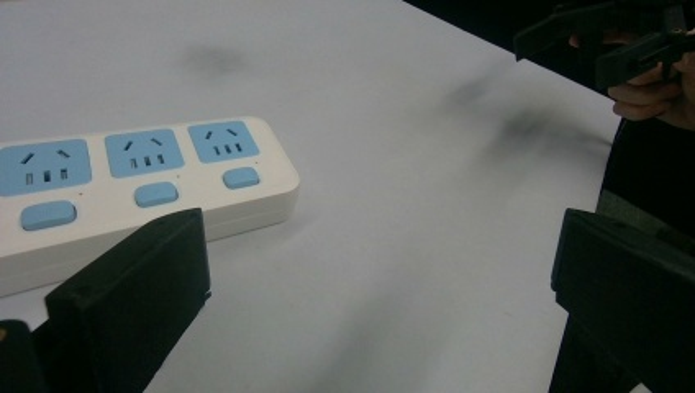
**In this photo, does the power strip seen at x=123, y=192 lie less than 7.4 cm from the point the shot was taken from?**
no

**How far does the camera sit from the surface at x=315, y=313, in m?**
about 0.186 m

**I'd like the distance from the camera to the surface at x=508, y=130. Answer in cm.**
about 36.7 cm

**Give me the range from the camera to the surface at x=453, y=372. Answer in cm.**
about 18.1 cm

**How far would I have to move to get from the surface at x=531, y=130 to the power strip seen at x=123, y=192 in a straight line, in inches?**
about 14.8 in

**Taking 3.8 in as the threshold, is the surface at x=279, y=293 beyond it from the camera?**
yes

